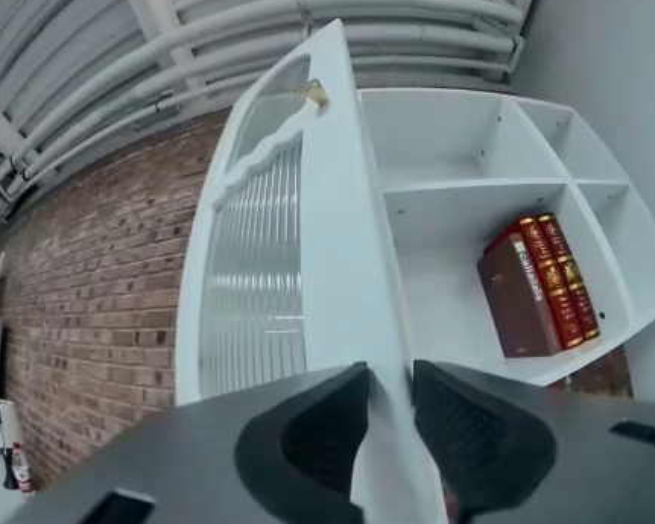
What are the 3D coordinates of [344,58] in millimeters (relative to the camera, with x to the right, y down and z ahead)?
(5, -198, 180)

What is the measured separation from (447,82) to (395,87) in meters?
0.32

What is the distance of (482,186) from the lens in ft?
1.01

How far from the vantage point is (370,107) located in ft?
1.58

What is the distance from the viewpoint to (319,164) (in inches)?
5.81

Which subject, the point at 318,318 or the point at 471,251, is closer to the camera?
the point at 318,318

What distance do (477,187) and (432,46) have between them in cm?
102.2

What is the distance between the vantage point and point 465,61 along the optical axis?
2.469ft

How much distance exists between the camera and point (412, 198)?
1.118 feet

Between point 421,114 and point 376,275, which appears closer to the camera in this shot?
point 376,275

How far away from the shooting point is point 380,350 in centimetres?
10.5

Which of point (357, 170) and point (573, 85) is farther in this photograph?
point (573, 85)

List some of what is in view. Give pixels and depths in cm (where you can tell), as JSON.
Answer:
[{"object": "books", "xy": [540, 284], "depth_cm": 30.0}, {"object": "small latch", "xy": [312, 93], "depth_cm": 15.9}, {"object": "cabinet door", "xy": [280, 268]}]

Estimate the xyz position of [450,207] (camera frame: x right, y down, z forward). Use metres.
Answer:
(0.217, -0.099, 0.363)

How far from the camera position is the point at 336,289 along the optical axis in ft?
0.41

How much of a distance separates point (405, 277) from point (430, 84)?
3.703ft

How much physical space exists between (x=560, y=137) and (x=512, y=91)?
0.81 m

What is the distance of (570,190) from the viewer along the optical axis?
0.899 ft
